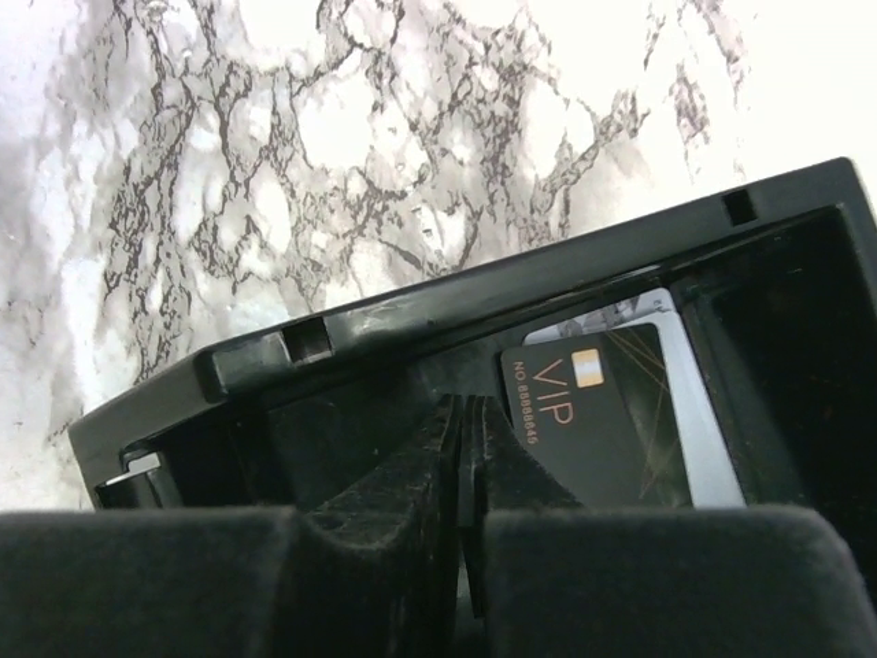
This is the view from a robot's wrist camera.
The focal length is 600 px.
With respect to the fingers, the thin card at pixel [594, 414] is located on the right.
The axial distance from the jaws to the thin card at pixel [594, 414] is 1.9 cm.
